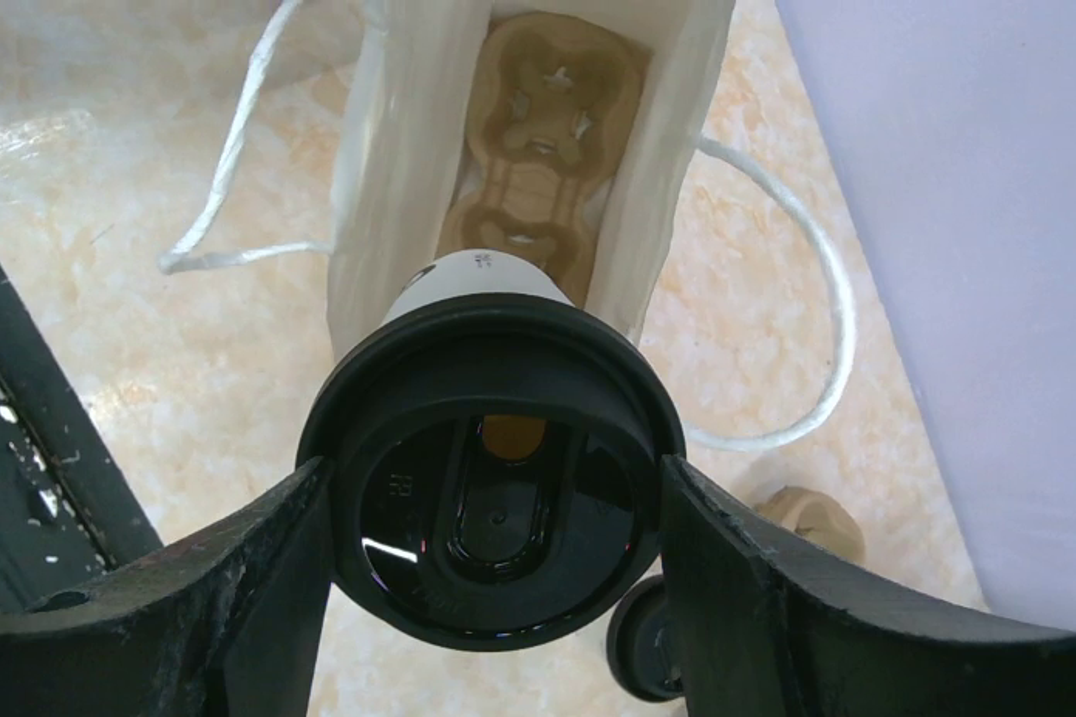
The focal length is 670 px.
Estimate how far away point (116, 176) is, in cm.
43.7
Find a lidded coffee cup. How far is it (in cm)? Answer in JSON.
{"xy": [490, 387], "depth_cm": 12.7}
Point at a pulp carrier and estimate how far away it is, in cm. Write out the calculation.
Position in the image: (544, 108)
Endpoints: (465, 129), (617, 171)
Span in the image = sqrt((617 - 465)^2 + (171 - 129)^2) = 158 px
Real span: about 5.5 cm
Distance = focal length * real span / span in the image = 670 * 5.5 / 158 = 23.3 cm
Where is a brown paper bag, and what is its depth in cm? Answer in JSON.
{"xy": [398, 186], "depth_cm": 23.3}
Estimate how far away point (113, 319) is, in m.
0.435
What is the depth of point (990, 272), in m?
0.619
